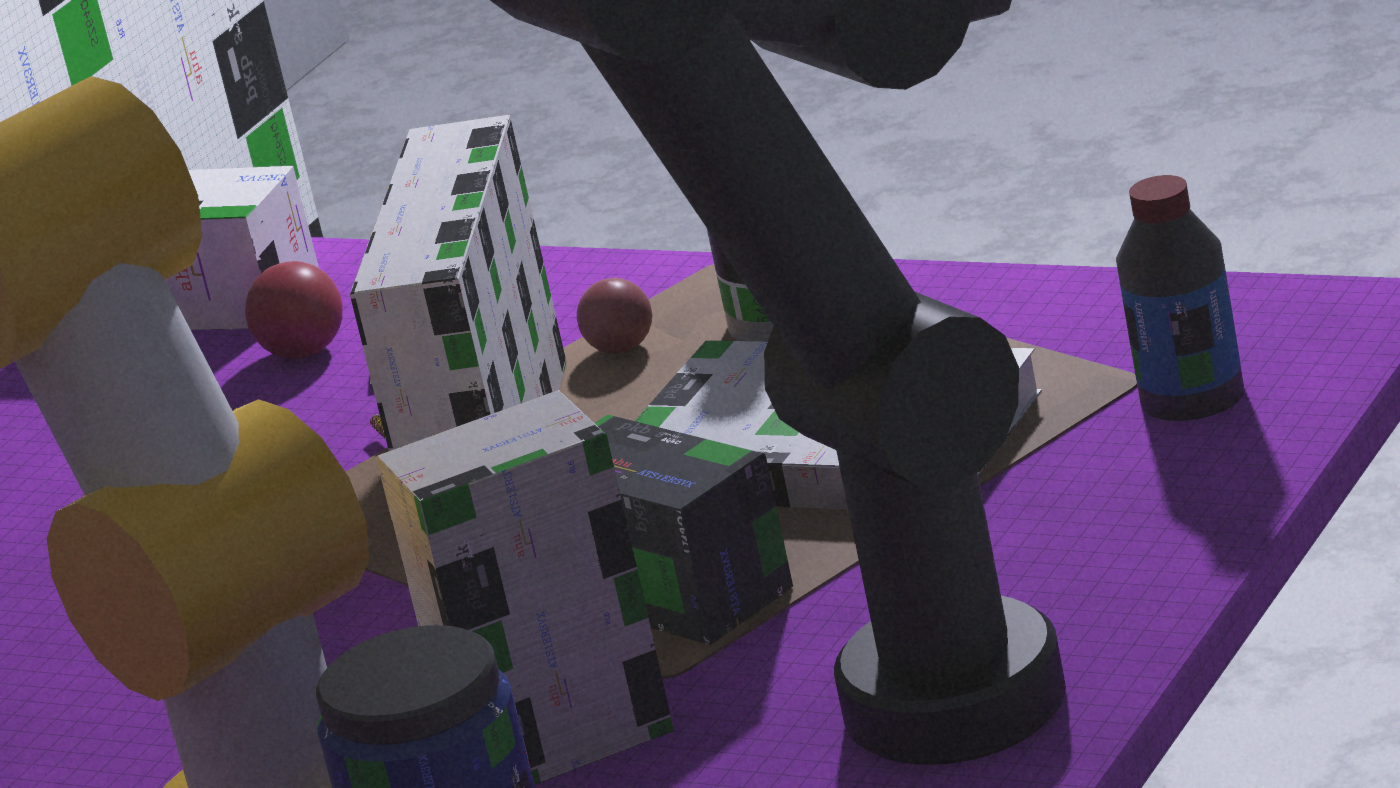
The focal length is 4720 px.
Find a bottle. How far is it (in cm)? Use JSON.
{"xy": [1177, 306], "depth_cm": 243.6}
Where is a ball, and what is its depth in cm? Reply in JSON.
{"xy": [294, 310], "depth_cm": 271.6}
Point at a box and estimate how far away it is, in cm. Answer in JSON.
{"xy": [455, 285], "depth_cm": 242.1}
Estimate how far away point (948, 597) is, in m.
2.186
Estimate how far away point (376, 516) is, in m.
2.545
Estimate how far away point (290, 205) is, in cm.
281.9
